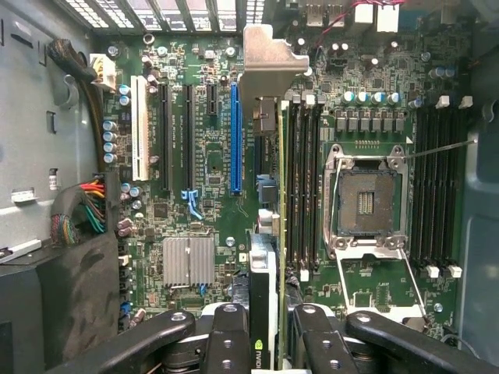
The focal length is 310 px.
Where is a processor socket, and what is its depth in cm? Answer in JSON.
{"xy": [364, 199], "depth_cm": 27.4}
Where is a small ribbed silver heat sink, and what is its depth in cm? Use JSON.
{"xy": [187, 260], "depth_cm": 27.1}
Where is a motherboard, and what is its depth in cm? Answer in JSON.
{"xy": [195, 226], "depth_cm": 27.2}
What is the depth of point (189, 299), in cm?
27.9
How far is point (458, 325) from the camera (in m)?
0.283
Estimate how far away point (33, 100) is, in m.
0.188
